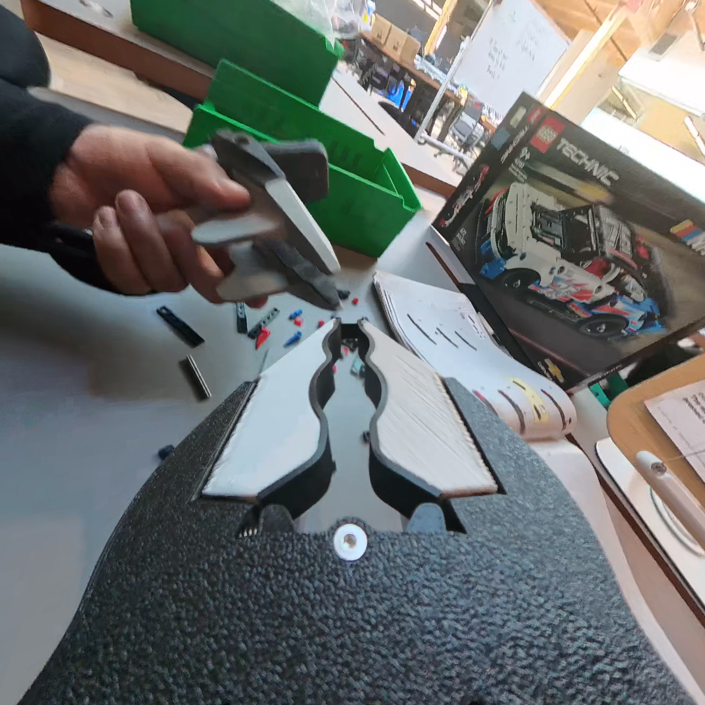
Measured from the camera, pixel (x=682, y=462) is 31.1 centimeters away.
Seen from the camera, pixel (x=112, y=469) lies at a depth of 17.7 centimeters.
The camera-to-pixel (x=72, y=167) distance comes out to 16.6 centimeters.
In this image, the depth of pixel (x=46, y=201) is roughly 16.6 centimeters.
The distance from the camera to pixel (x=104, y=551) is 15.5 centimeters.
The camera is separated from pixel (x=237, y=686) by 3.7 centimeters.
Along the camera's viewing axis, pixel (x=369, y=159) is 52.7 centimeters out.
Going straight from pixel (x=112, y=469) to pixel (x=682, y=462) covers 51.0 centimeters.
